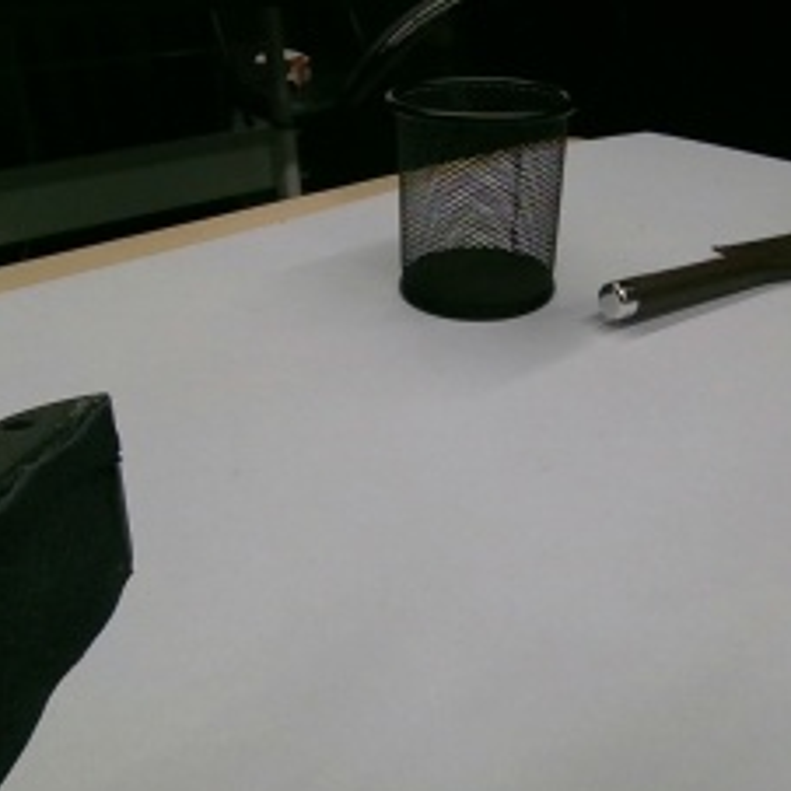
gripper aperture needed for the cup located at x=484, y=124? 3.0 inches
